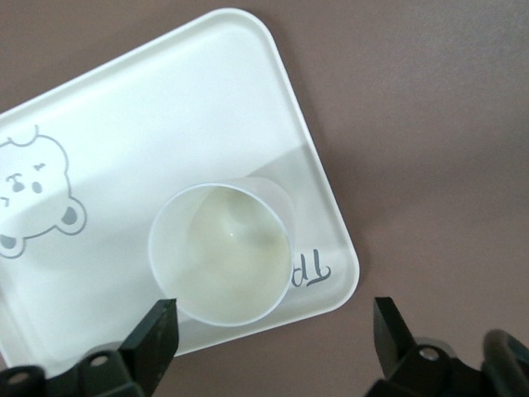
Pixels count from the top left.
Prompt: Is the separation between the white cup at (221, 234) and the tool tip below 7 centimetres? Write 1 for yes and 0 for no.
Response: 0

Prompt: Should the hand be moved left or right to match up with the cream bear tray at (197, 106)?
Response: left

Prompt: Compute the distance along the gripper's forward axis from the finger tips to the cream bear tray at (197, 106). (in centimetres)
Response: 10.8 centimetres

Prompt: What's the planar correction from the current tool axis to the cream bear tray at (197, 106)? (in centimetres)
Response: left 6.2 centimetres, up 9.8 centimetres

